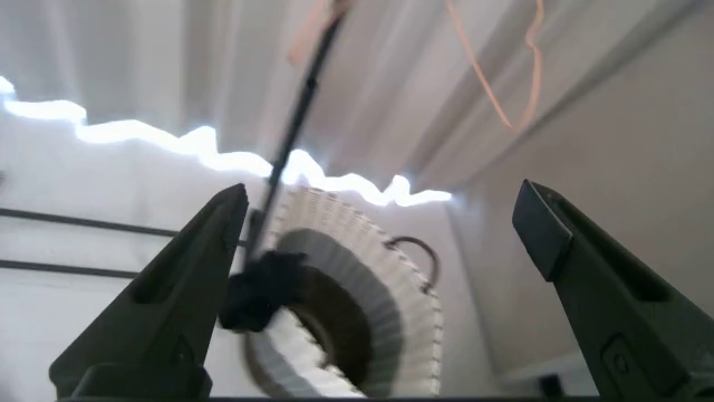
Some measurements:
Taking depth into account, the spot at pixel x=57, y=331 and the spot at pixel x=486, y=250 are 1369 millimetres apart.
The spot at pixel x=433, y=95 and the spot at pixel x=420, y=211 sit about 557 millimetres from each other.
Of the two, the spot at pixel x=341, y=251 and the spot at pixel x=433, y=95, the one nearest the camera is the spot at pixel x=341, y=251.
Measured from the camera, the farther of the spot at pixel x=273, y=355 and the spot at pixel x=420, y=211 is the spot at pixel x=420, y=211.
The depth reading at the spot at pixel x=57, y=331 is 860 millimetres.
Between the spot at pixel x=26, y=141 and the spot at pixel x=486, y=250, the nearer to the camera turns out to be the spot at pixel x=26, y=141.
